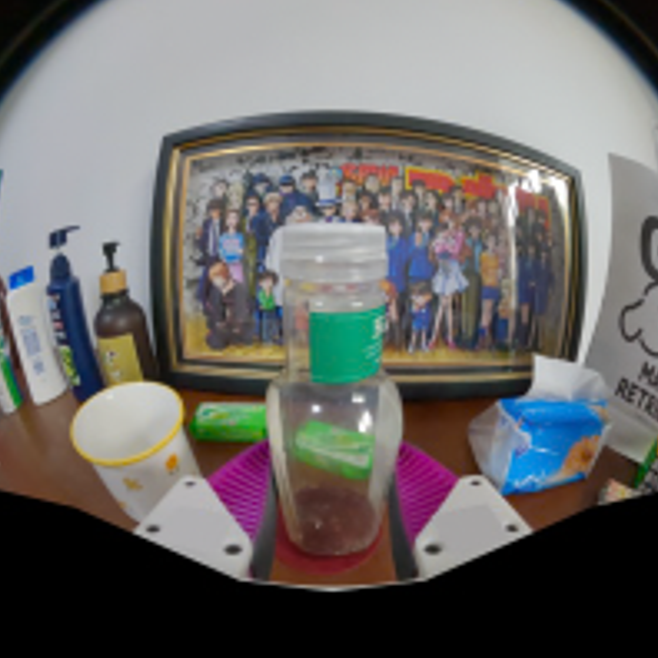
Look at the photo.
Which of point 181,387 and point 114,330 is at the front, depth-wise? -> point 114,330
Where along the depth axis is point 167,230, counting from the camera? [centimeters] No need to be exact. Digits only. -> 30
what depth is point 181,310 at
[centimeters] No need to be exact. Digits only. -> 33
Distance of point 443,463 from the lens? [centimeters] No need to be exact. Digits only. -> 24
Can you measure point 244,430 to point 167,230? [centimeters] No need to be exact. Digits only. -> 25
Need depth of point 244,430 from the camera. [centimeters] No need to be exact. Digits only. -> 27
